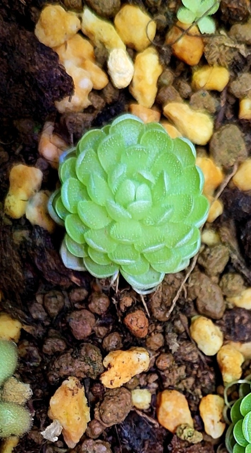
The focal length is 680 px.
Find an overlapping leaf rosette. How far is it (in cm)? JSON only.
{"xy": [130, 202], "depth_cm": 9.4}
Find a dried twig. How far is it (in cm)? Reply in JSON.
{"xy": [181, 286], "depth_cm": 10.3}
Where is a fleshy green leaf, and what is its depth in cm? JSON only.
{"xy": [144, 279], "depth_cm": 9.9}
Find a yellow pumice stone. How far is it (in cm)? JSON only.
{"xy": [146, 77], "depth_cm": 10.1}
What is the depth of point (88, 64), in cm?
10.0
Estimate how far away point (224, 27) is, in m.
0.10
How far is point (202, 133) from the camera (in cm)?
10.2
